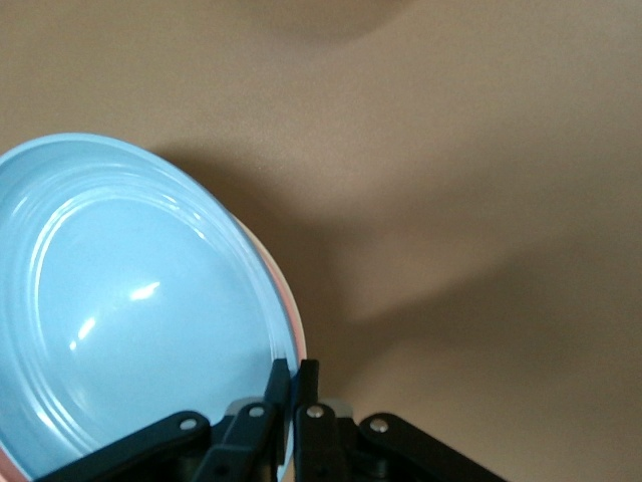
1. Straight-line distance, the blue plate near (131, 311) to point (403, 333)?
14 cm
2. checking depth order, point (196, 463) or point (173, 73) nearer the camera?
point (196, 463)
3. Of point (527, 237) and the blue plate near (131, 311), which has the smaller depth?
the blue plate near (131, 311)
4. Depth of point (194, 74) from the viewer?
21 cm
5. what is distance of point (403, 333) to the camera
22 cm
